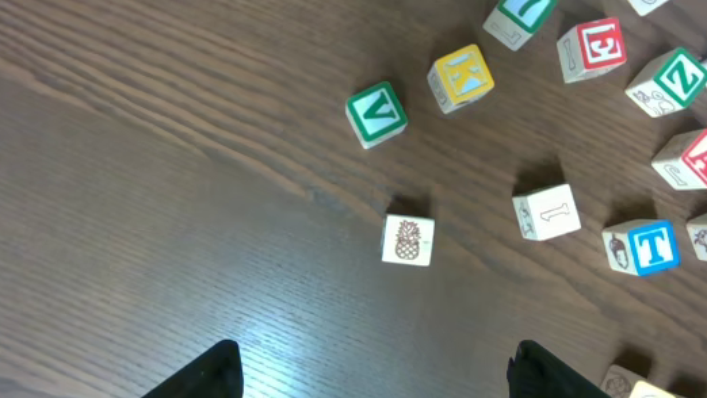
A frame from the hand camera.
Operator: Hit the red-lettered cube at <591, 48> from its right side, as seen in the image: would it move toward the picture's middle?
Robot: Yes
Operator: Which of the red-lettered cube at <591, 48> or the pineapple block at <406, 236> would come nearer the other if slid rightward in the camera's view?
Robot: The pineapple block
Operator: If someone viewed this photo upside down, would the pineapple block at <406, 236> look lower than the red-lettered cube at <591, 48> to them?
Robot: No
